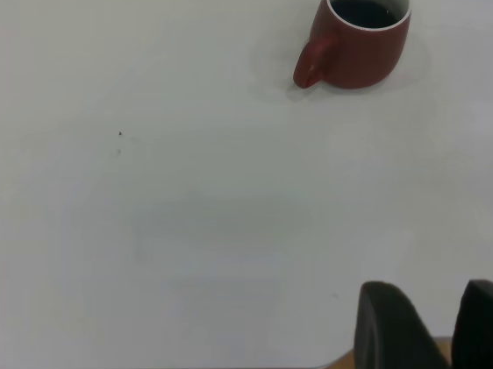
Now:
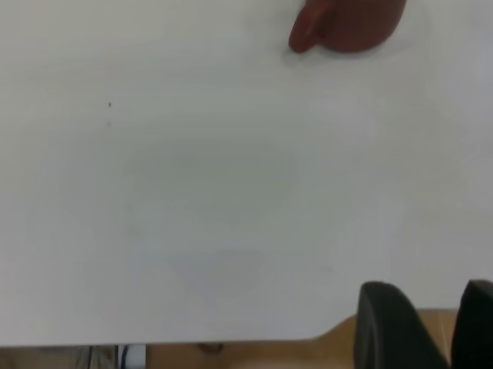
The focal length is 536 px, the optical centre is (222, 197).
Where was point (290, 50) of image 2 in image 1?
[294, 86]
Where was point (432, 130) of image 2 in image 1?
[435, 162]
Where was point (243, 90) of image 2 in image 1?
[248, 123]
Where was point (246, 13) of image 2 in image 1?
[251, 52]
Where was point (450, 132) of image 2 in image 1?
[452, 165]
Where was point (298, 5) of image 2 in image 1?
[302, 46]
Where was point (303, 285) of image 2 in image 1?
[309, 312]
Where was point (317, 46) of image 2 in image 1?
[320, 82]
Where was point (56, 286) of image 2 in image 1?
[57, 310]
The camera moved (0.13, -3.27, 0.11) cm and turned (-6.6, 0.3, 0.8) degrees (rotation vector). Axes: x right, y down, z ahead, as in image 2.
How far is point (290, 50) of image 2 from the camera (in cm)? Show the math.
Same point in image 1: (294, 86)
Lens distortion: small
Without the rotation = (294, 86) rotated by (6.6, -0.3, -0.8) degrees = (291, 19)
Parallax in y = 19 − 50 = -31 px
Pixels from centre = 19 − 197 = -178 px
Depth = (focal length × move down − pixels from centre × move ahead) ÷ parallax = (536 × (-3.27) − (-178) × 0.11) ÷ (-31) = (-1752.72 − (-19.58)) ÷ (-31) = -1733.14 ÷ (-31) = 55.9 cm
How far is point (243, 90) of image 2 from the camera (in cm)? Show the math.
Same point in image 1: (248, 123)
Lens distortion: small
Without the rotation = (248, 123) rotated by (6.6, -0.3, -0.8) degrees = (244, 58)
Parallax in y = 58 − 90 = -32 px
Pixels from centre = 58 − 197 = -139 px
Depth = (focal length × move down − pixels from centre × move ahead) ÷ parallax = (536 × (-3.27) − (-139) × 0.11) ÷ (-32) = (-1752.72 − (-15.29)) ÷ (-32) = -1737.43 ÷ (-32) = 54.3 cm
